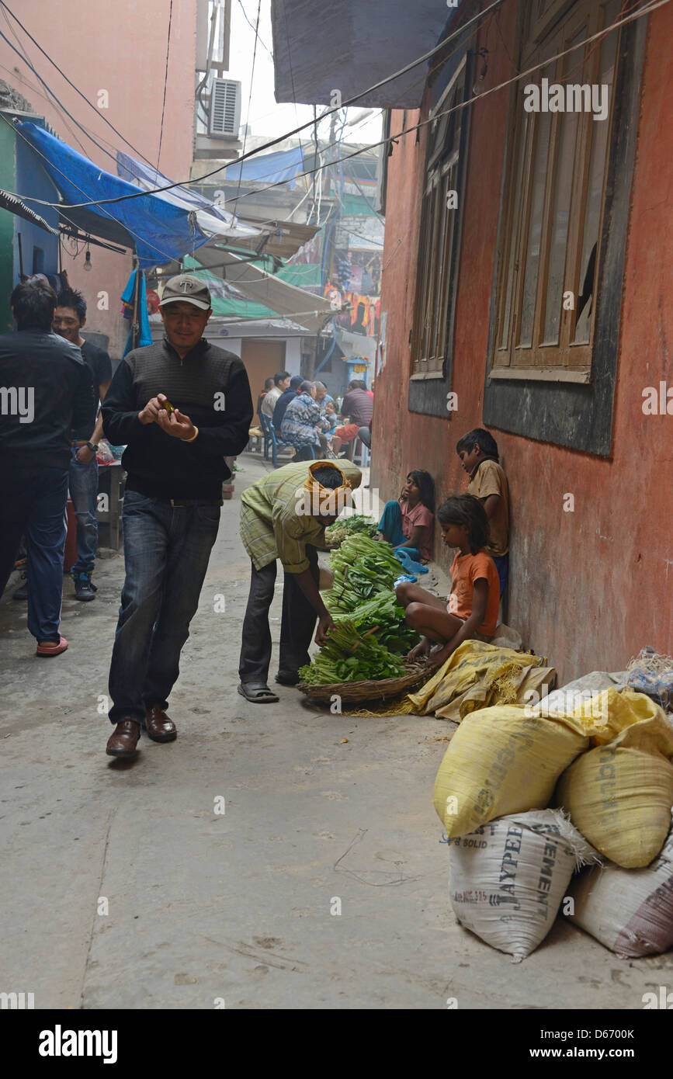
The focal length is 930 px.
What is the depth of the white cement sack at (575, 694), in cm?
285.9
